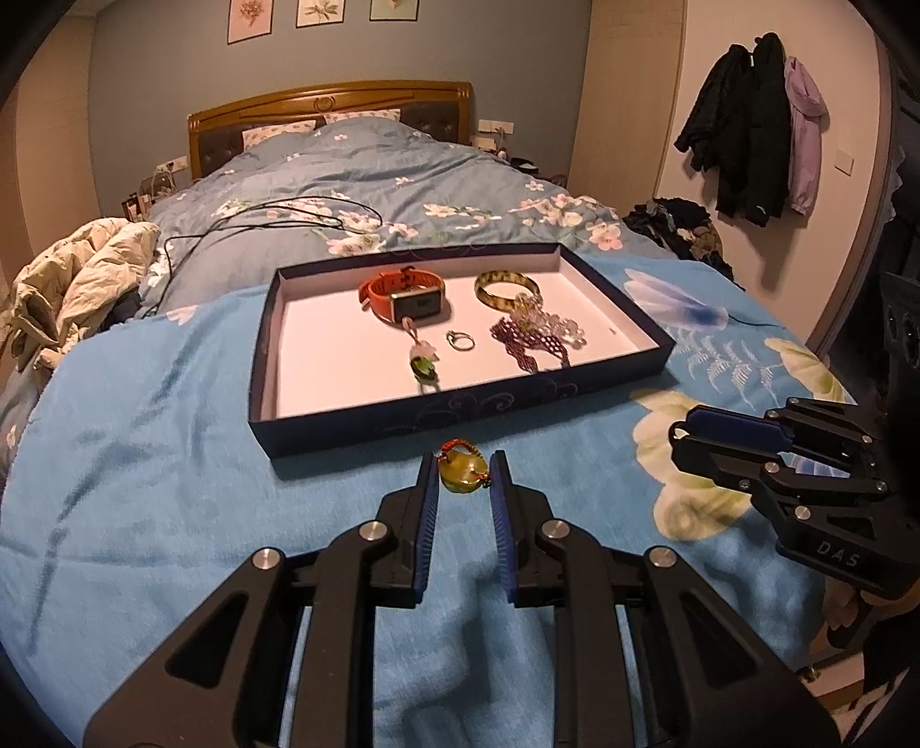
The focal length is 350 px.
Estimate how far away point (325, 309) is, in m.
0.289
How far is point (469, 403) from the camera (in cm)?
20.0
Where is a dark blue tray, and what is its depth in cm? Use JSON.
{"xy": [460, 412], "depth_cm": 20.3}
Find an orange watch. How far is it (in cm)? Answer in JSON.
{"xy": [404, 295], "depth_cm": 26.6}
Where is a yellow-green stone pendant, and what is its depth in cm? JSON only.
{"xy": [460, 479], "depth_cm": 12.0}
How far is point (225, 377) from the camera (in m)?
0.219
